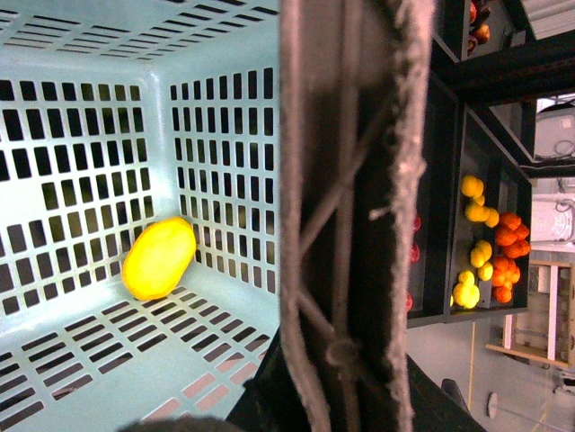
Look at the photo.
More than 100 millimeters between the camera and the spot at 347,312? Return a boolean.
false

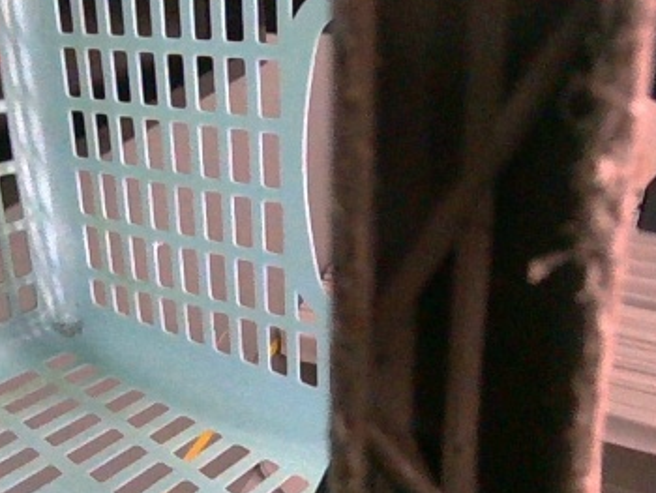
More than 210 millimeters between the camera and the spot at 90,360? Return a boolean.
true

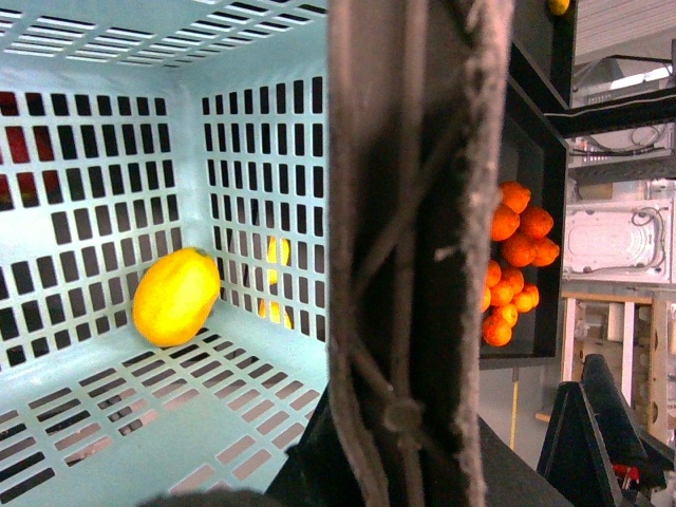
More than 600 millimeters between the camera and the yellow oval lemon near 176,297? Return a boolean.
false

